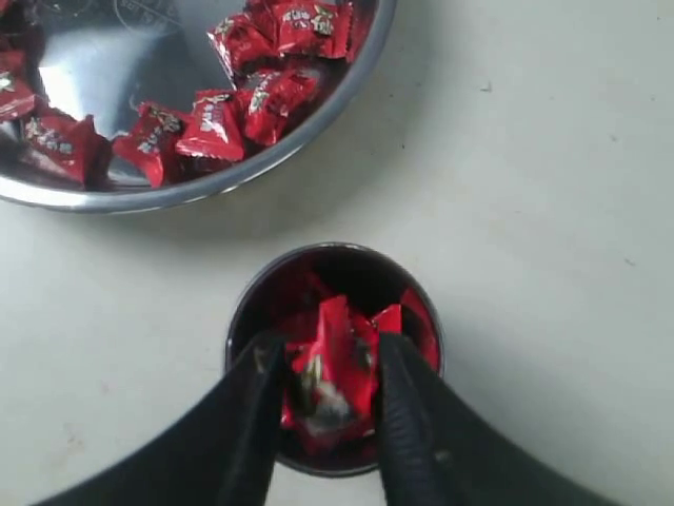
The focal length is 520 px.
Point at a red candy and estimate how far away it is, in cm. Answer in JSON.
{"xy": [149, 147], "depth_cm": 20.9}
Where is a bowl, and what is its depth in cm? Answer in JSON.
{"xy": [356, 271], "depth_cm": 17.1}
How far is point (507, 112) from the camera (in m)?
0.26
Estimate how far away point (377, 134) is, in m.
0.25
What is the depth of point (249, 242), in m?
0.23
